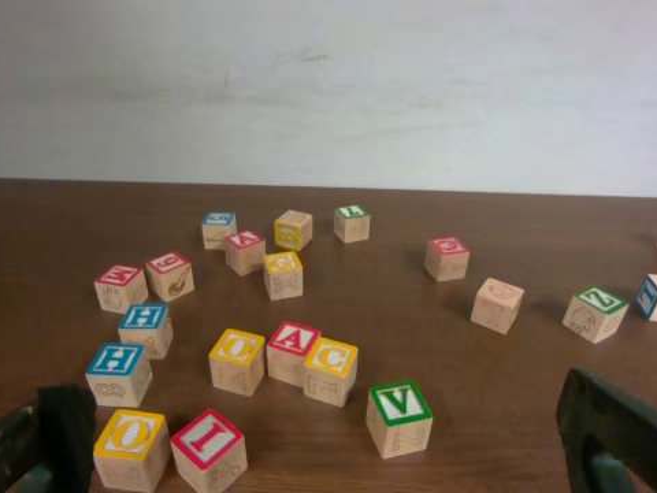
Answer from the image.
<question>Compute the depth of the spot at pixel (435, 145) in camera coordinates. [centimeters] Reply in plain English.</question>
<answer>From the viewpoint of this photo, the spot at pixel (435, 145) is 59.1cm away.</answer>
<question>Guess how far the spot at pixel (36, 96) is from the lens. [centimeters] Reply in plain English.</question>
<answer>The spot at pixel (36, 96) sits 56.9cm from the camera.</answer>
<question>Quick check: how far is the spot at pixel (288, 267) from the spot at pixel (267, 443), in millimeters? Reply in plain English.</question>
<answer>A straight line from the spot at pixel (288, 267) to the spot at pixel (267, 443) would be 156mm long.</answer>
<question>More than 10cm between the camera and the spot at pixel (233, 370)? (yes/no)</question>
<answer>Yes.</answer>
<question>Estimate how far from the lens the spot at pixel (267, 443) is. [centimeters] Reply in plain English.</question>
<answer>In this image, the depth of the spot at pixel (267, 443) is roughly 27.6cm.</answer>
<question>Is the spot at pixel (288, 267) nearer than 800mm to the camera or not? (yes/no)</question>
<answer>Yes.</answer>
